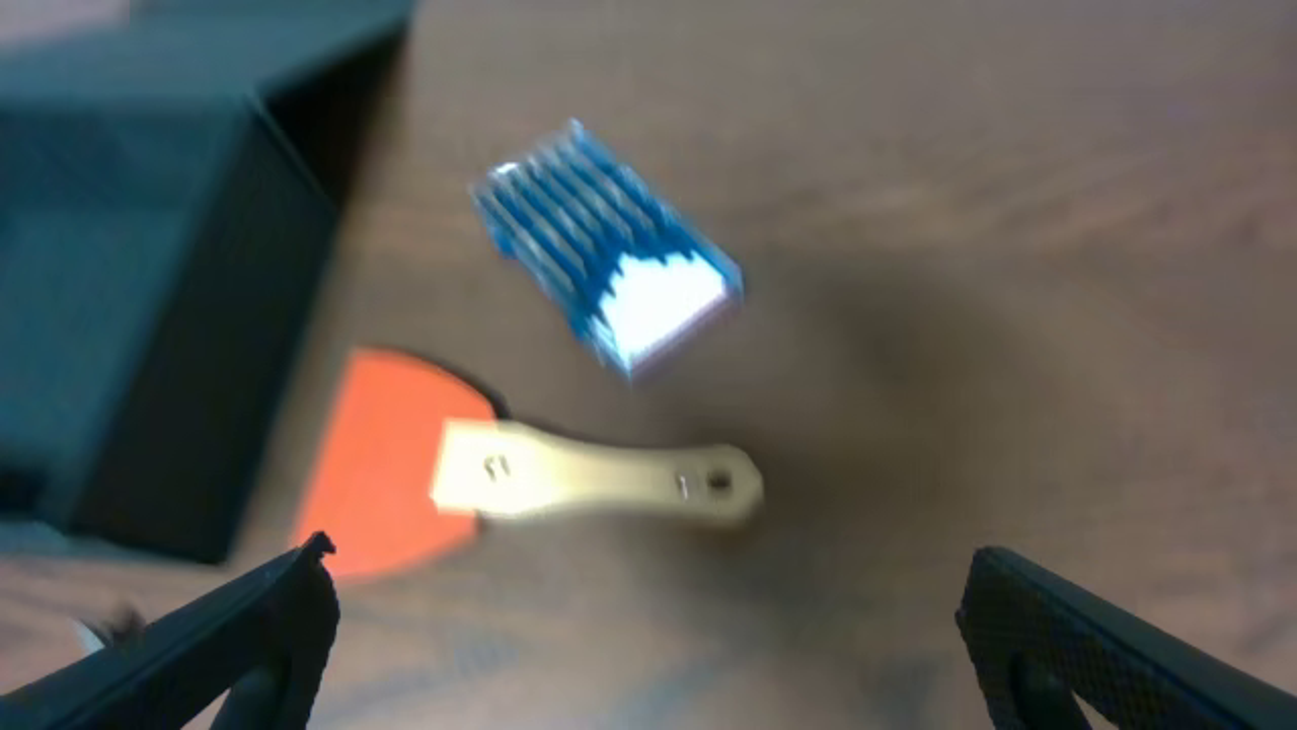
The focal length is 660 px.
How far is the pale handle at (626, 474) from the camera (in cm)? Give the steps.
Actual span ≈ 13.1 cm
Opposite edges: (437, 467), (761, 479)
Apparent span = √((761 - 437)² + (479 - 467)²) = 324 px
Depth = focal length · actual span / apparent span = 660 · 13.1 / 324 = 26.7 cm
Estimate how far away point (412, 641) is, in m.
0.25
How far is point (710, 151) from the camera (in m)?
0.35
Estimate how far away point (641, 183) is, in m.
0.34
